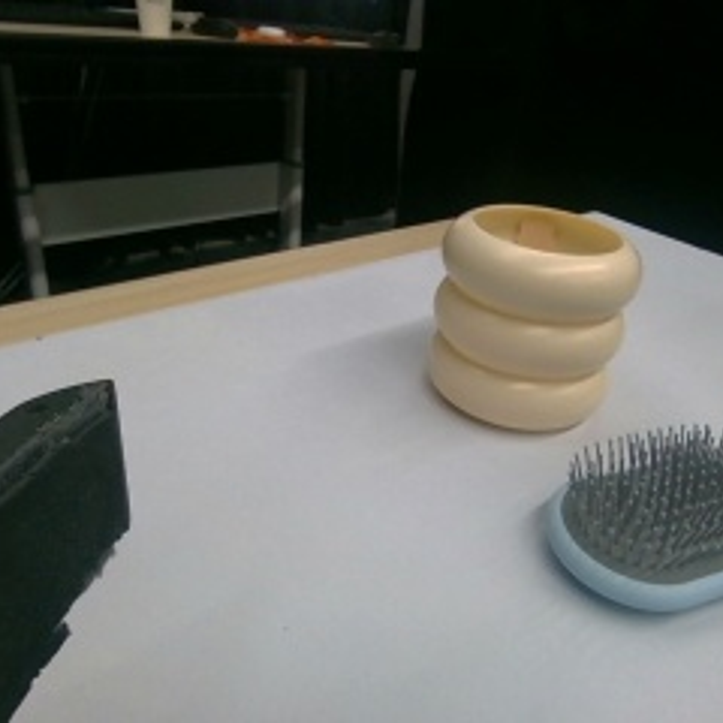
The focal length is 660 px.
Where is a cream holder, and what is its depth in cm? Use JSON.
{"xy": [537, 287], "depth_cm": 30.3}
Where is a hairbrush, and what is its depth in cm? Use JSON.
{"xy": [658, 540], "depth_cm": 25.2}
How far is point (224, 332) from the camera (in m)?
0.409
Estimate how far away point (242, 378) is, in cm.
36.6
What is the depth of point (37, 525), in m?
0.067
